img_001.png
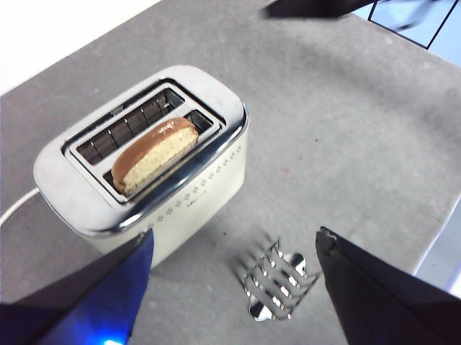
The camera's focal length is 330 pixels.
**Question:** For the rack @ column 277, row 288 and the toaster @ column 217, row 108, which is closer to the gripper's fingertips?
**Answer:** The toaster

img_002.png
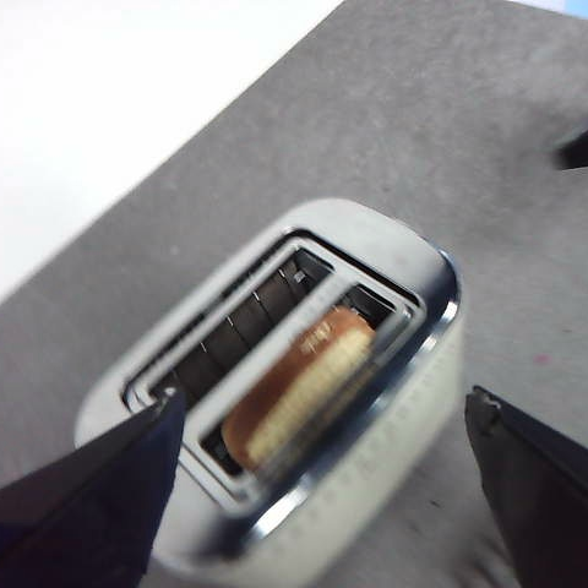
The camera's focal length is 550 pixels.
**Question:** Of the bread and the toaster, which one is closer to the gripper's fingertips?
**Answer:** The bread

